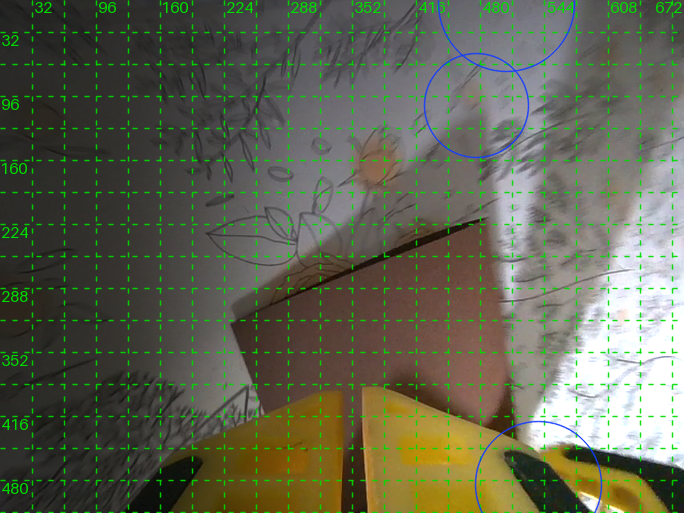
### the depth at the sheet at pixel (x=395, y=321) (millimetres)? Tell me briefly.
It's about 141 mm away.

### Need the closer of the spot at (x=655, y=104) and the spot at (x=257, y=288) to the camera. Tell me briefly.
The spot at (x=257, y=288) is nearer.

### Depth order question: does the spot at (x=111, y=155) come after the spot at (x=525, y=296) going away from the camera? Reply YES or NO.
NO

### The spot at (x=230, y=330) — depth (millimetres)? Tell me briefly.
117 mm or so.

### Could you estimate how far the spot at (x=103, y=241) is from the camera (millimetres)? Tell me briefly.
100 mm or so.

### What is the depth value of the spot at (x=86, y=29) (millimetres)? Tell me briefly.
The depth is 95 mm.

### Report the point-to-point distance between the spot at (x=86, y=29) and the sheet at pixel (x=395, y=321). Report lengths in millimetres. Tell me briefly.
I get 116 mm.

